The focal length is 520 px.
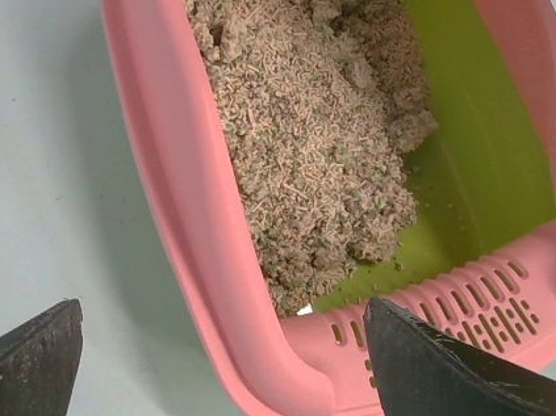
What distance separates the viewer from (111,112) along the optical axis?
0.393 metres

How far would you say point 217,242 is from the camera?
0.264m

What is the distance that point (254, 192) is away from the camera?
0.375 m

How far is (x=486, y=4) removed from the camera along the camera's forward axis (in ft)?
1.277

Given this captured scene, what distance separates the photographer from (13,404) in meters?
0.096

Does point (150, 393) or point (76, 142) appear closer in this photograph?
point (150, 393)

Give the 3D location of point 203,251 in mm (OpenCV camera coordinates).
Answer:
(-41, 24, 275)

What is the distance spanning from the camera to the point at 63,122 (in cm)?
38.0

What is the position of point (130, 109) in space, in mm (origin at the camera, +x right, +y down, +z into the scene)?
(-89, -59, 307)

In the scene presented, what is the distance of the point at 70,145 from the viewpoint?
0.376 metres

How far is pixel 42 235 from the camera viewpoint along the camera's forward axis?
0.350 m

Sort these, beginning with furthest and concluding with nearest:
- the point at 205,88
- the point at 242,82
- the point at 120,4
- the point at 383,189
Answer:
1. the point at 383,189
2. the point at 242,82
3. the point at 120,4
4. the point at 205,88

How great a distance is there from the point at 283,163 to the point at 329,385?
17.4 centimetres

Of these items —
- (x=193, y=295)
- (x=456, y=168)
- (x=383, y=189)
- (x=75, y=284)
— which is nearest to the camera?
(x=193, y=295)

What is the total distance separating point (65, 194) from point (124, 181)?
4.4 centimetres

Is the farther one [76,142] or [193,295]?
[76,142]

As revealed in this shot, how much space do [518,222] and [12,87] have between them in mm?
391

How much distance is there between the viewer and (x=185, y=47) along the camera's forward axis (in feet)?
0.862

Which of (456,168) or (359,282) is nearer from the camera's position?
(359,282)

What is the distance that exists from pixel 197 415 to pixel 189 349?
0.148 ft

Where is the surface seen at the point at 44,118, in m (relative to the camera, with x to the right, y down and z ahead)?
(-0.176, -0.068, 0.377)

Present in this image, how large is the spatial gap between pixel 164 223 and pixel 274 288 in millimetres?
113

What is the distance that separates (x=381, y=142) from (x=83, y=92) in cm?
23.8
